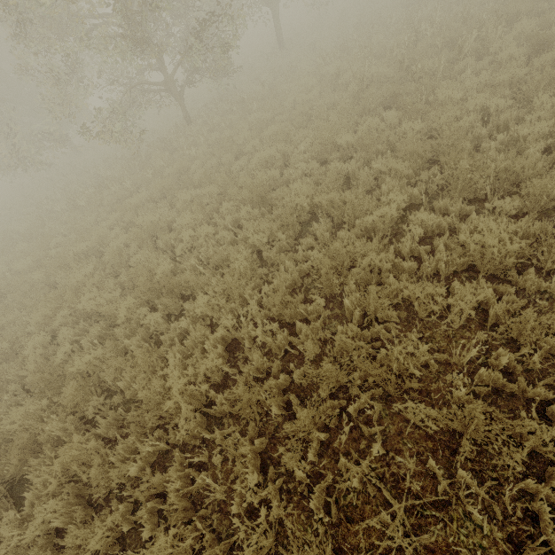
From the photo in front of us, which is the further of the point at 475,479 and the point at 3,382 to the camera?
the point at 3,382

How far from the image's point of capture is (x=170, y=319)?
18.8 ft

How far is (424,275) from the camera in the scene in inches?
168

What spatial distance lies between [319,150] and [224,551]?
7731 millimetres

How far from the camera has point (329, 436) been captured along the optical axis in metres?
3.38

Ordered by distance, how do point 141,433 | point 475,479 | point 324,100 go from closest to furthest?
point 475,479 → point 141,433 → point 324,100

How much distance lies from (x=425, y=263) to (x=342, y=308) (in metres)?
1.39

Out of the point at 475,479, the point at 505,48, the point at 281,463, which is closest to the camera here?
the point at 475,479

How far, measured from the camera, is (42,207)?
1261 cm

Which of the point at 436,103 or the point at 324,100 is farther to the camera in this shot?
the point at 324,100

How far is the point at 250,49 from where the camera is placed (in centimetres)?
2246

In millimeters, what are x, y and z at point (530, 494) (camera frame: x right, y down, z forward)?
(2251, 1928, 2537)

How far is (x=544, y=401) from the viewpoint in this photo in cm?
291

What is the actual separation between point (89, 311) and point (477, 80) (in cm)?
1025

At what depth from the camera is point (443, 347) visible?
3572 mm

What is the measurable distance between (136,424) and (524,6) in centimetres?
1375

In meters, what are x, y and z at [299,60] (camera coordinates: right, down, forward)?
(1.09, -10.92, 14.30)

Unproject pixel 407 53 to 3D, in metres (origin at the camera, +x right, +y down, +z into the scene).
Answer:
(4.31, -7.42, 9.43)

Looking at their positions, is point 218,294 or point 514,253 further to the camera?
point 218,294

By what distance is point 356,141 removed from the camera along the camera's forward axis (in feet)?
23.4

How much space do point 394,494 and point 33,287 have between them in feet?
33.3

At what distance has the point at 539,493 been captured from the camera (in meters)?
2.41

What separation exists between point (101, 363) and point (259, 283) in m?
3.12
